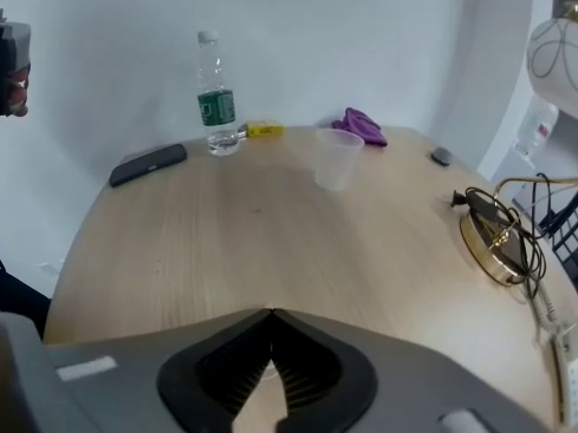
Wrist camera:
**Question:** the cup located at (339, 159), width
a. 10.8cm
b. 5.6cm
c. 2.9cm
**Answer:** b.

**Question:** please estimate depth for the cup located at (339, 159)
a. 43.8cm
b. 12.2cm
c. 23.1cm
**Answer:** c.

